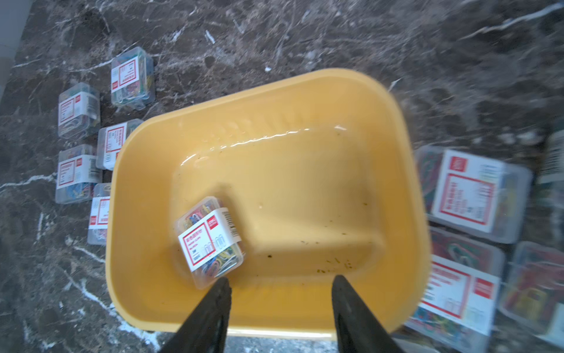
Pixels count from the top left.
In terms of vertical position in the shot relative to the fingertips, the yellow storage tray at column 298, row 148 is further up.
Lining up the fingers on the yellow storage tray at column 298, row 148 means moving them 1.6 cm to the right and 2.0 cm up.
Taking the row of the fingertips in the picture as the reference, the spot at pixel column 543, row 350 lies below it.
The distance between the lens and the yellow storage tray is 20.2 cm.
